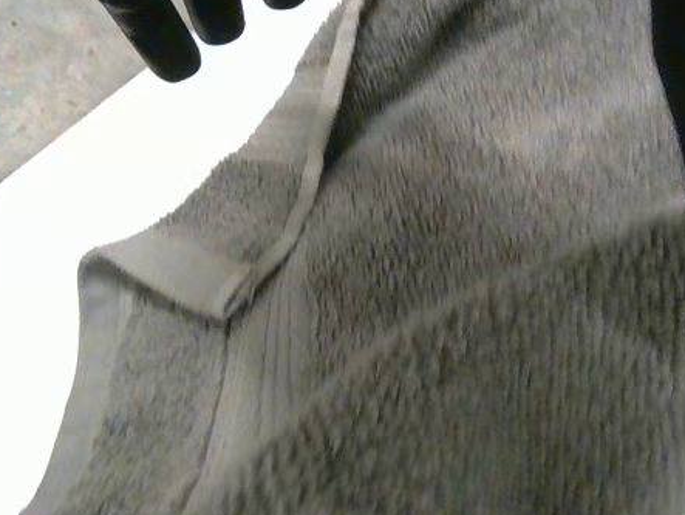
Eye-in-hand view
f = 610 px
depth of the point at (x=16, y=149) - 531 mm
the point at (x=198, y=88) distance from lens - 510 mm
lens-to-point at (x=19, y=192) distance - 506 mm
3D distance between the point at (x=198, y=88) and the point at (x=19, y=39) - 145 mm
